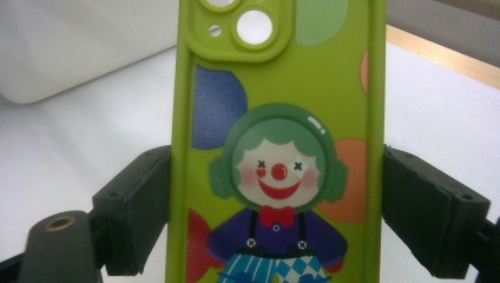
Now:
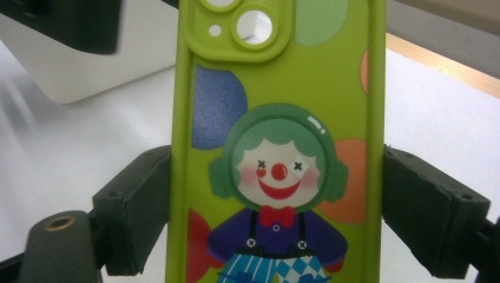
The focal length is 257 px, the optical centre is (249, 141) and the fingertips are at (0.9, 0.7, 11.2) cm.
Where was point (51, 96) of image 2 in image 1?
[11, 95]
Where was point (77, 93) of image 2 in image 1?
[40, 92]
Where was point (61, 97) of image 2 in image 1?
[23, 96]
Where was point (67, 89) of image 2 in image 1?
[27, 87]
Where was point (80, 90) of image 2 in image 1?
[42, 88]
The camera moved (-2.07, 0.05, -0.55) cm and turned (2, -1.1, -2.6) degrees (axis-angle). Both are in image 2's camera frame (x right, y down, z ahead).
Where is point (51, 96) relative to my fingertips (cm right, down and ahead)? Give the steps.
Match in image 1: (11, 95)
Lens distortion: small
With the camera's turn undone = (11, 95) rotated by (-2, 1.1, 2.6) degrees = (24, 95)
Shift in x = 24 - 51 = -27 px
Pixels from centre = 24 - 249 = -225 px
Depth = (focal length × move right - pixels from centre × move ahead) / shift = (257 × (-2.07) - (-225) × (-0.55)) / (-27) = (-531.99 - 123.75) / (-27) = -655.74 / (-27) = 24.3 cm
Right of the camera ≈ -19.0 cm
Down from the camera ≈ -4.3 cm
From the fingertips = (right, down, depth) - fingertips = (-19.0, -4.3, 24.3) - (0.9, 0.7, 11.2) = (-19.9, -5.0, 13.1) cm
Between the fingers? no
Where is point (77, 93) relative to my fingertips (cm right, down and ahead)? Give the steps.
Match in image 1: (40, 92)
Lens distortion: small
With the camera's turn undone = (40, 92) rotated by (-2, 1.1, 2.6) degrees = (52, 93)
Shift in x = 52 - 77 = -25 px
Pixels from centre = 52 - 249 = -197 px
Depth = (focal length × move right - pixels from centre × move ahead) / shift = (257 × (-2.07) - (-197) × (-0.55)) / (-25) = (-531.99 - 108.35) / (-25) = -640.34 / (-25) = 25.6 cm
Right of the camera ≈ -17.3 cm
Down from the camera ≈ -4.8 cm
From the fingertips = (right, down, depth) - fingertips = (-17.3, -4.8, 25.6) - (0.9, 0.7, 11.2) = (-18.2, -5.5, 14.4) cm
Between the fingers? no
